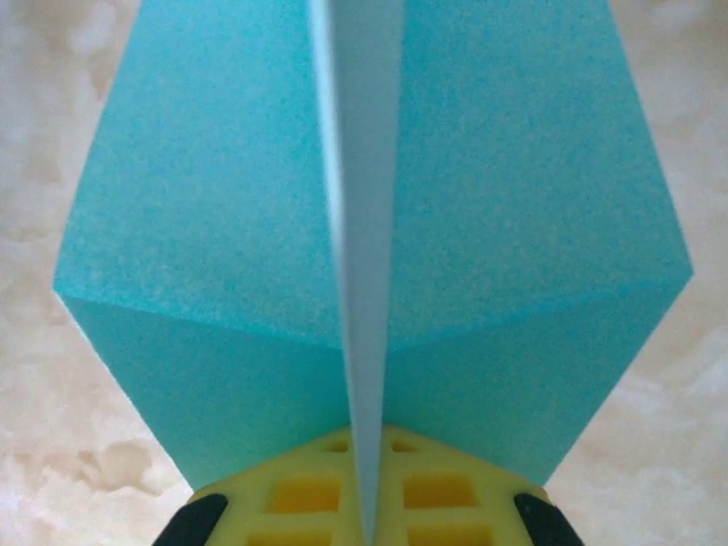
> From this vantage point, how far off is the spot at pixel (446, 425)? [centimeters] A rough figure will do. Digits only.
9
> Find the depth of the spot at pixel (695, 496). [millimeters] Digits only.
183
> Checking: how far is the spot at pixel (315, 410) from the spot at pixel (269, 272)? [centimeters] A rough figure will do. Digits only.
3
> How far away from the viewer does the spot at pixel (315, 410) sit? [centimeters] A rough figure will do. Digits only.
8
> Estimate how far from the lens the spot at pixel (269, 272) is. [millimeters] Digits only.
67
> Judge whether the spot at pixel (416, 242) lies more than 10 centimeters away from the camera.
no
